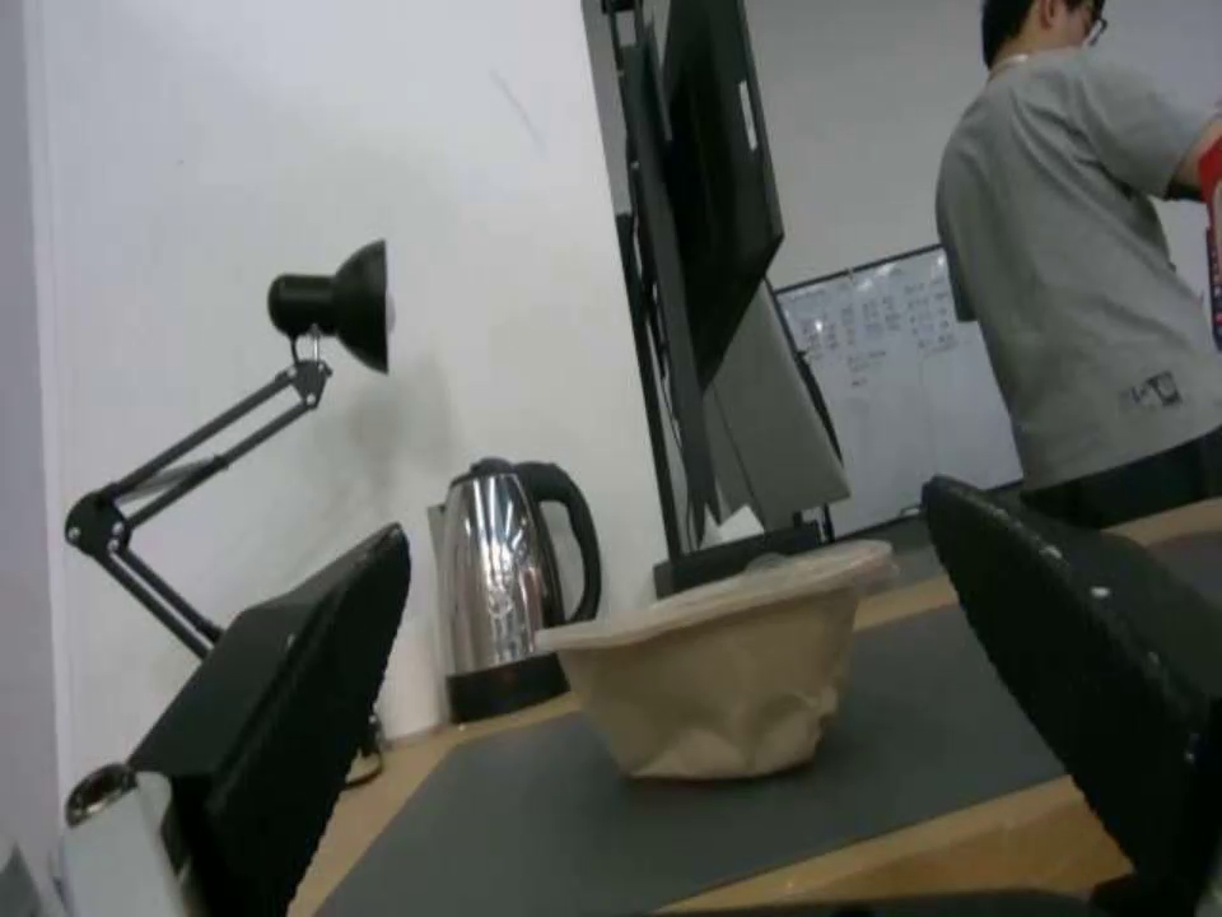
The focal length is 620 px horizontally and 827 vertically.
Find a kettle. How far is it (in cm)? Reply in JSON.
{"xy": [516, 586], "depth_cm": 73.4}
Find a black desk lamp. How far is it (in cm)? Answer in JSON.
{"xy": [325, 299], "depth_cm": 69.8}
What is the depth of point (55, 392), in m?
0.90
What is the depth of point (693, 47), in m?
1.01
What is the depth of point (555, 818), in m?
0.31
